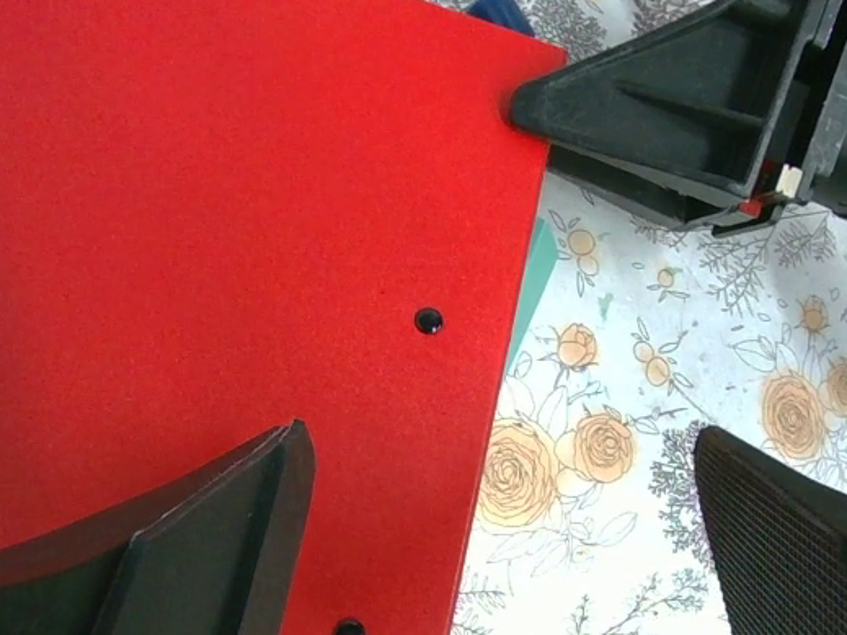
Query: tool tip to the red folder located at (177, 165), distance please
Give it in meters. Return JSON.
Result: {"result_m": 0.123}
